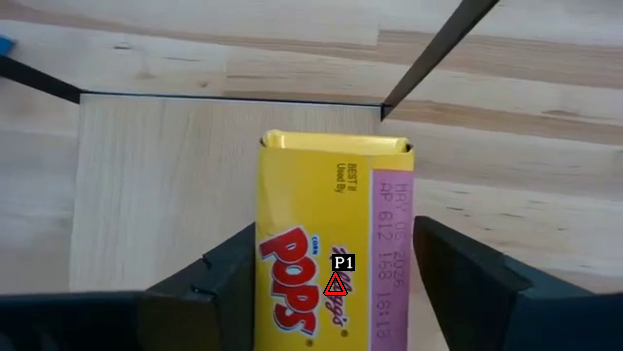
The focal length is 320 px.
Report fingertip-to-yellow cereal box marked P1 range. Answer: Around 3.2 cm, I'd say.
